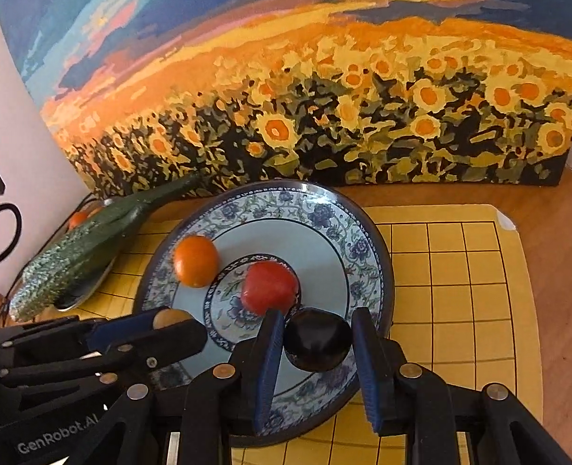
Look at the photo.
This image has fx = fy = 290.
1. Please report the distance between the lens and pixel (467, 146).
Somewhere near 160 mm.
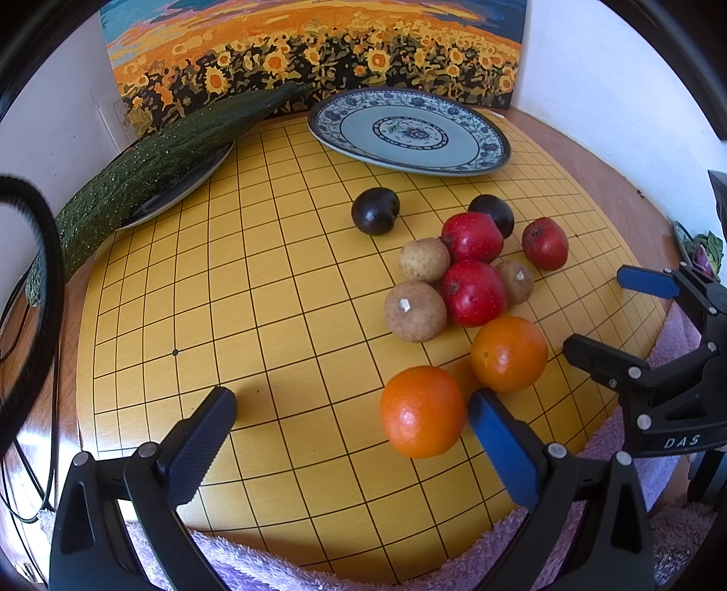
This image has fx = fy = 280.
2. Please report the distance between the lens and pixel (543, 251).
Somewhere near 126 mm.
